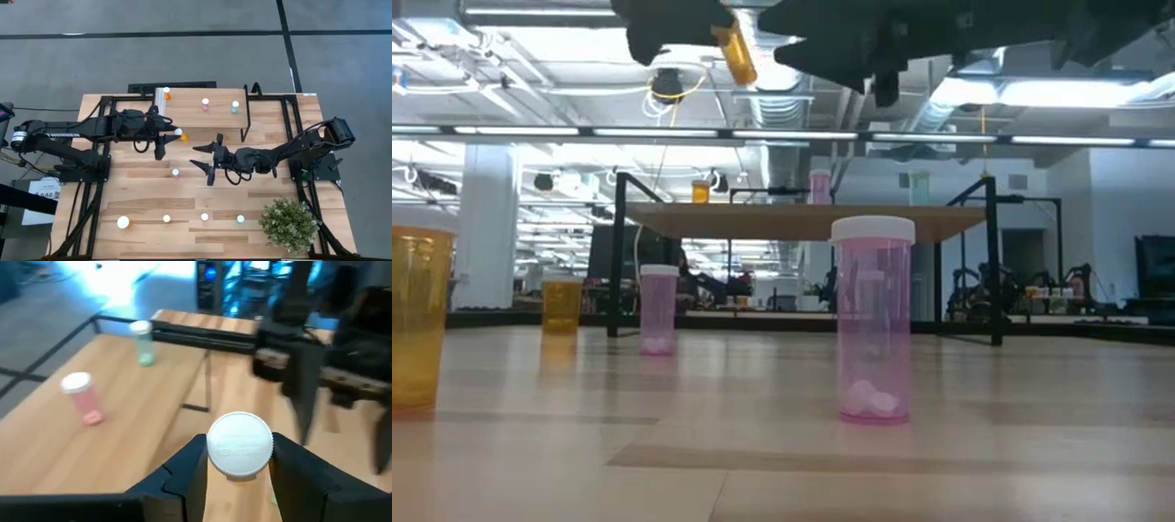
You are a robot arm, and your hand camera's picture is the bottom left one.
[request] Am I right that the white cap at <240, 443> is wider than 16 mm?
[reply] yes
